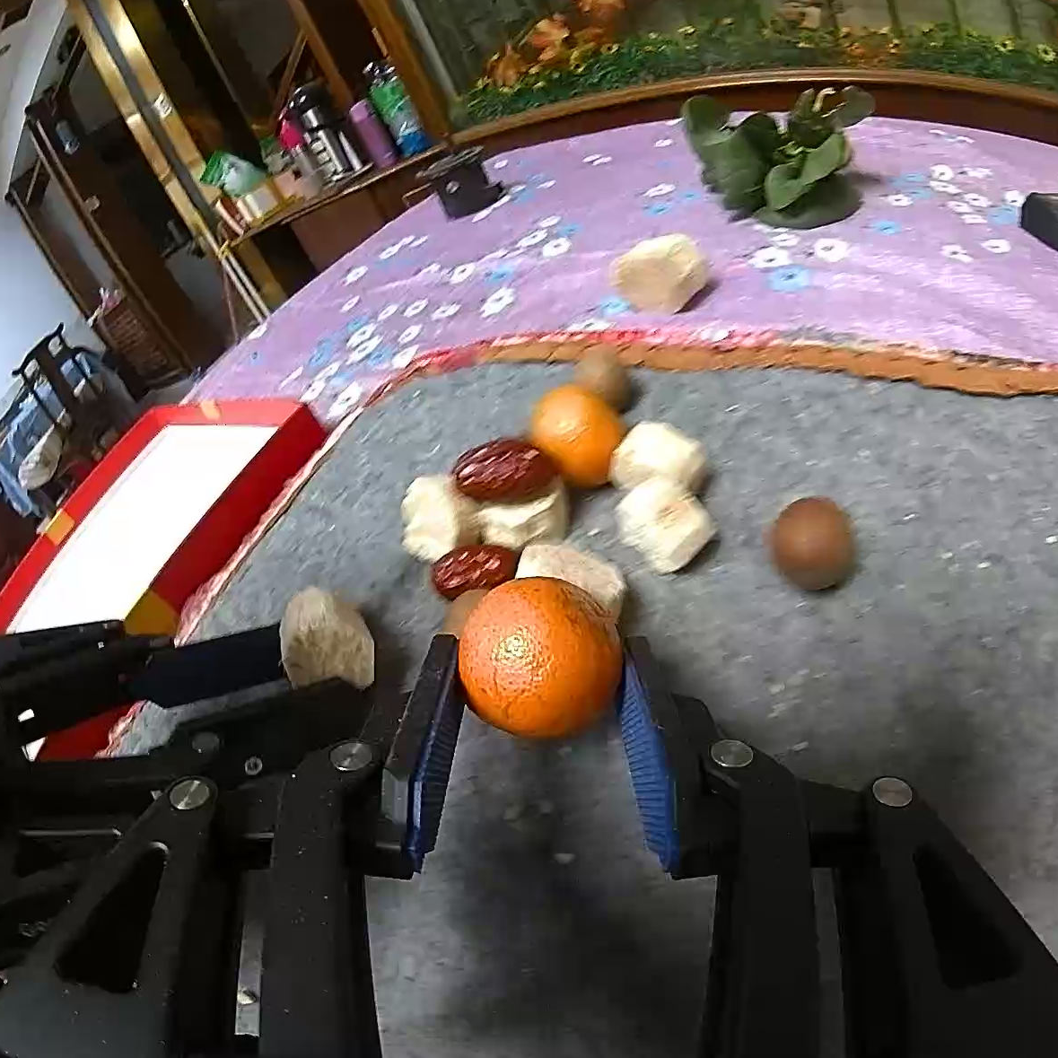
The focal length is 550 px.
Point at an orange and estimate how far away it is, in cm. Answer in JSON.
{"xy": [538, 659], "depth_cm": 10.1}
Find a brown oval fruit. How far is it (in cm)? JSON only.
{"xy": [509, 468], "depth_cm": 16.2}
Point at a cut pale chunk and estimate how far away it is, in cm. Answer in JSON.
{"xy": [663, 520], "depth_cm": 14.1}
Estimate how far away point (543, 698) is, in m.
0.100
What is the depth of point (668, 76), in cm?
96.3
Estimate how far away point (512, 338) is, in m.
0.253
